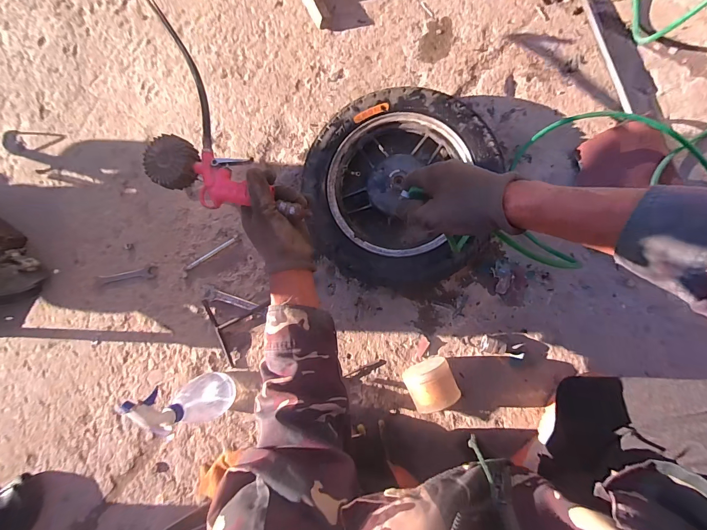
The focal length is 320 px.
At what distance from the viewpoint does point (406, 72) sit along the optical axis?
66.0cm

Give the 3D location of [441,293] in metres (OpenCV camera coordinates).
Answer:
(0.169, 0.055, 0.617)

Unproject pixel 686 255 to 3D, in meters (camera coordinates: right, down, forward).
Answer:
(0.241, -0.007, 0.232)

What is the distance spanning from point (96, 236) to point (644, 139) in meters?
1.131

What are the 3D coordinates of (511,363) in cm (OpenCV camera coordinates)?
(29.0, 18.2, 59.0)

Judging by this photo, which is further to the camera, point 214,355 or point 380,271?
point 214,355

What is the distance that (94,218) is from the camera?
738mm

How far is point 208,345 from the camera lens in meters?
0.679

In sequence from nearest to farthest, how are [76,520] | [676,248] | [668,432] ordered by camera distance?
[676,248] → [668,432] → [76,520]

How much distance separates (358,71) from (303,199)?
16.19 inches

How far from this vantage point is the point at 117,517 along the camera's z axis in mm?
667

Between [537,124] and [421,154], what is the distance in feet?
0.742

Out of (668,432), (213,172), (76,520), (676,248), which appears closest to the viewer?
(676,248)

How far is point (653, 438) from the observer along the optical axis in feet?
1.021

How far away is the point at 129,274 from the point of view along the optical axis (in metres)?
0.716

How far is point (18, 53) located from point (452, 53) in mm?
1053

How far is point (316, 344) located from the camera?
406 mm

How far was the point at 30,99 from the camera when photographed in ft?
2.589

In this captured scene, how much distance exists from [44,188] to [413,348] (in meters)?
0.931

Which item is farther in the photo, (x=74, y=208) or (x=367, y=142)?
(x=74, y=208)

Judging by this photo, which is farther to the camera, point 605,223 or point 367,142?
point 367,142

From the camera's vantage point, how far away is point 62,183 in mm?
769

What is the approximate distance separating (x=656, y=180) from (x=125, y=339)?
1087 millimetres
